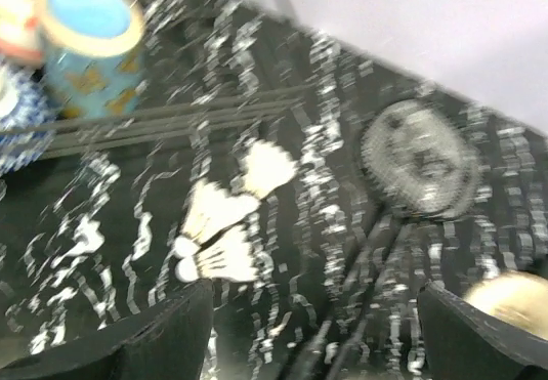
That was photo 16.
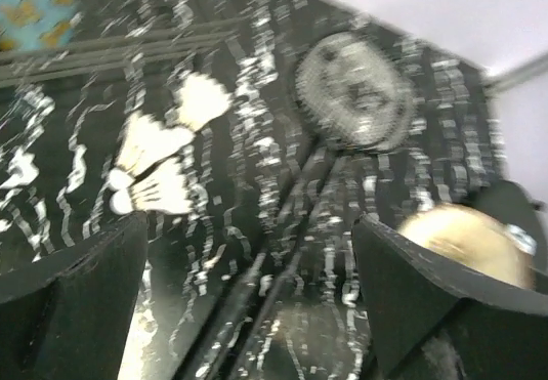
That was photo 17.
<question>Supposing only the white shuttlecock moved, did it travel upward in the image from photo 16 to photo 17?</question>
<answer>yes</answer>
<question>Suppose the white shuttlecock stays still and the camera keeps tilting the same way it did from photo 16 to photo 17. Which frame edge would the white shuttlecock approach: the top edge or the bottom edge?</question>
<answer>the top edge</answer>
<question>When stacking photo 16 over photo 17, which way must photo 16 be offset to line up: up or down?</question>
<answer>up</answer>
